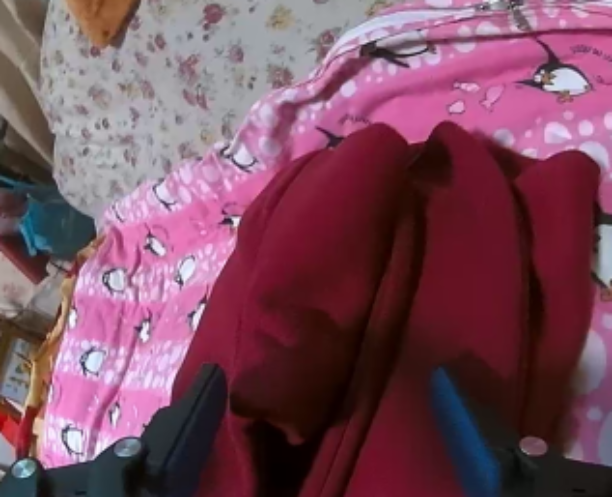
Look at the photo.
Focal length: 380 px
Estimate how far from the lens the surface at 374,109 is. The camera is 27.6 centimetres from the surface at 374,109.
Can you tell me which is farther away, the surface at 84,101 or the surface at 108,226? The more distant is the surface at 108,226.
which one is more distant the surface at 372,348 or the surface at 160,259 The surface at 160,259 is deeper.
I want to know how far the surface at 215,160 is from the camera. Roughly 39.5 centimetres from the viewpoint.
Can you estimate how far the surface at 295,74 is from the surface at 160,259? About 37.7 centimetres, straight-line.
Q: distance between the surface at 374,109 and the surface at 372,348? Estimated: 20.4 centimetres.
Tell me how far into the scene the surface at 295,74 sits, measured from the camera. I'd say 32.4 centimetres.
